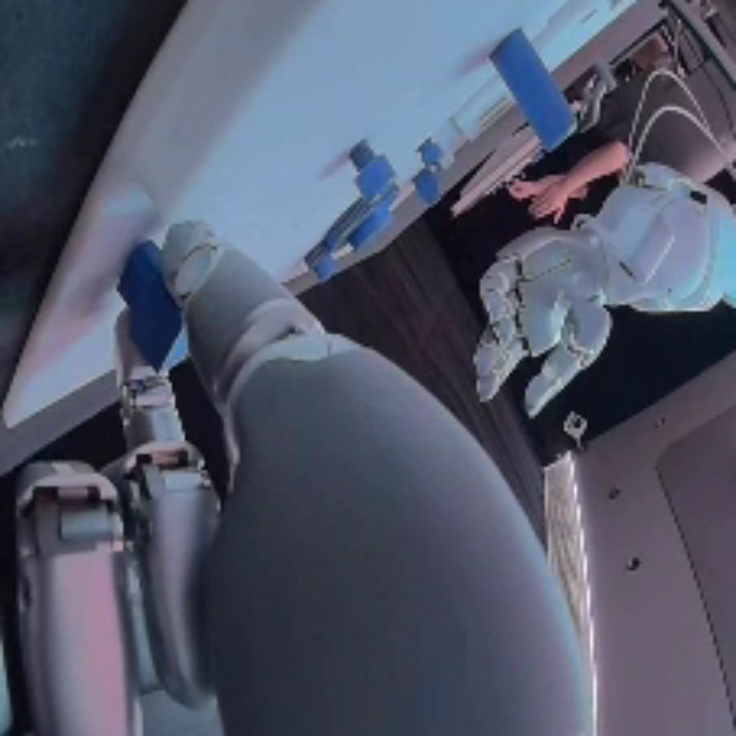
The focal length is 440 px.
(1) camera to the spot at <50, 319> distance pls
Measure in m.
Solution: Approximately 0.107 m.
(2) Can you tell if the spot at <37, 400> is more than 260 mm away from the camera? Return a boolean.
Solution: False
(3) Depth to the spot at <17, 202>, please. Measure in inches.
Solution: The camera is 2.8 in from the spot at <17, 202>.
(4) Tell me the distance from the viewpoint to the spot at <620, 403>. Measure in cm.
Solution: Maybe 283.1 cm.
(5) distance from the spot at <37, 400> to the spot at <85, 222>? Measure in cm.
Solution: 9.4 cm or so.
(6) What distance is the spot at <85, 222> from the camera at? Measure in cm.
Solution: 9.2 cm from the camera.
